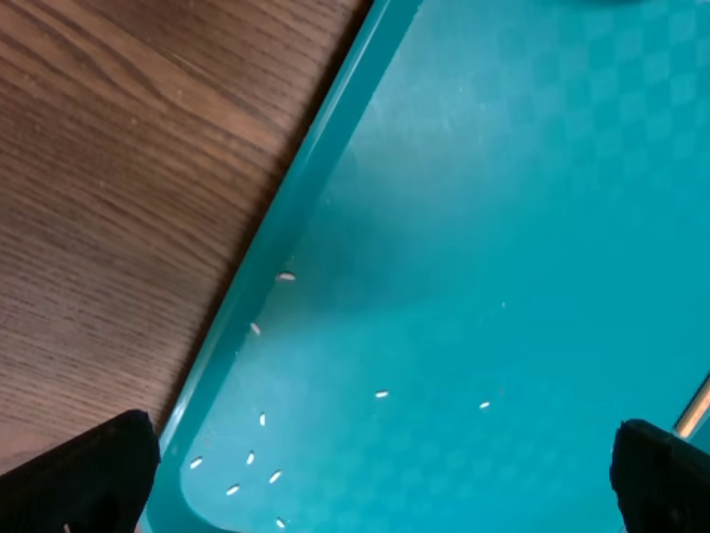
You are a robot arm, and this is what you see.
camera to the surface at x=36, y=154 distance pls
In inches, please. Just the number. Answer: 6.7
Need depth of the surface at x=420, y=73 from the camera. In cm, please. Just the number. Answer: 17.9
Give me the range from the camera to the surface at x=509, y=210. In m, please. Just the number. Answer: 0.205
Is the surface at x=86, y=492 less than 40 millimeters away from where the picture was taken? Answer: no
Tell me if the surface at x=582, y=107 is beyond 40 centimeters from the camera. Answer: no
